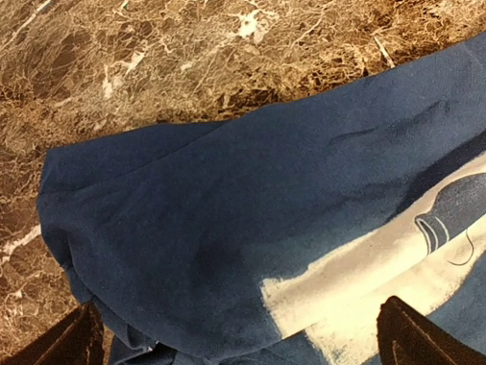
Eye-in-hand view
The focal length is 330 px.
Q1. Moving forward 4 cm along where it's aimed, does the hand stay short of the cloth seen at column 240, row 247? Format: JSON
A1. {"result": true}

